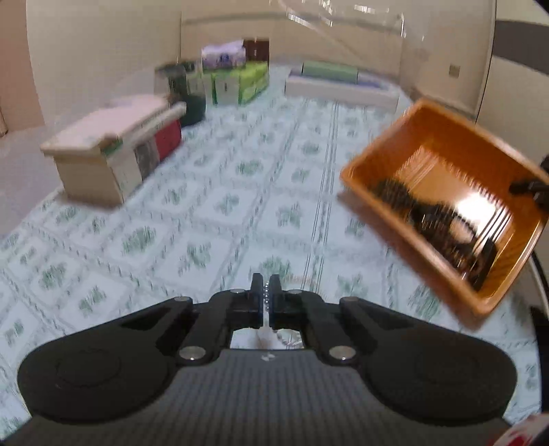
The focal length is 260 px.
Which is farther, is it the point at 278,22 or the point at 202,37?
the point at 202,37

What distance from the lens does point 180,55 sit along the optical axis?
1.555 metres

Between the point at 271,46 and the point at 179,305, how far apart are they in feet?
5.762

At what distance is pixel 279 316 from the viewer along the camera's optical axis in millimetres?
96

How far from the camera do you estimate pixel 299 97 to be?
2.257ft

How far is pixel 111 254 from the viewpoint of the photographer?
26.6 centimetres

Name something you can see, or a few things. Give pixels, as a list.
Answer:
- white pearl strand (264, 295)

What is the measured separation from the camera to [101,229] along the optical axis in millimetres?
297

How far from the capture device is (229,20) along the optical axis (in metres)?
1.348

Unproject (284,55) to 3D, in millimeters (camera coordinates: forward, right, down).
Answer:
(1425, 101, -1059)

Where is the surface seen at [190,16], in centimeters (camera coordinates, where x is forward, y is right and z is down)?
(136.3, -57.0, -146.9)

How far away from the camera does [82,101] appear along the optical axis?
89.9 centimetres

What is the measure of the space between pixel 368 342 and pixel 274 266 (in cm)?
19.9

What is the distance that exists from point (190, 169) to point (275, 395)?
1.322ft

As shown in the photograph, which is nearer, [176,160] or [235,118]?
[176,160]

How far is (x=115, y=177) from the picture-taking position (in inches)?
12.42

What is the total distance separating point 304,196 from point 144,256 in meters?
0.223

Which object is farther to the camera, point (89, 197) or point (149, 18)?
point (149, 18)
